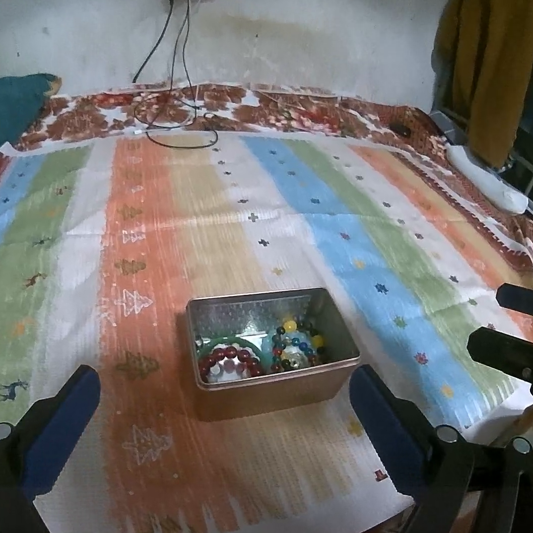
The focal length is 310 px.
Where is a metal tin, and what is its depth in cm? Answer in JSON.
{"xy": [245, 315], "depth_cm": 30.7}
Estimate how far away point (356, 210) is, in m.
0.541
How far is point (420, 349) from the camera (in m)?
0.326
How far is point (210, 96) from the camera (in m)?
0.906
